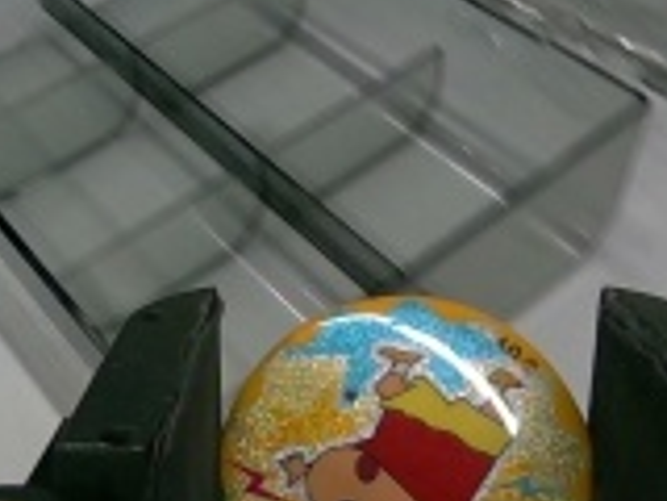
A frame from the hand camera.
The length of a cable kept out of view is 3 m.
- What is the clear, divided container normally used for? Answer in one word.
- Storage
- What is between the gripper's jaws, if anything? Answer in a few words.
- A round, shiny yellow object
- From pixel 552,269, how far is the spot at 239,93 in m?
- about 0.107 m
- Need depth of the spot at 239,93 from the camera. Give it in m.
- about 0.269 m
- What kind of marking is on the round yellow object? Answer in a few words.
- A cartoon figure with glitter
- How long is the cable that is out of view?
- The cable is 3 m long.
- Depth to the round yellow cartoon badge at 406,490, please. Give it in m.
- about 0.083 m
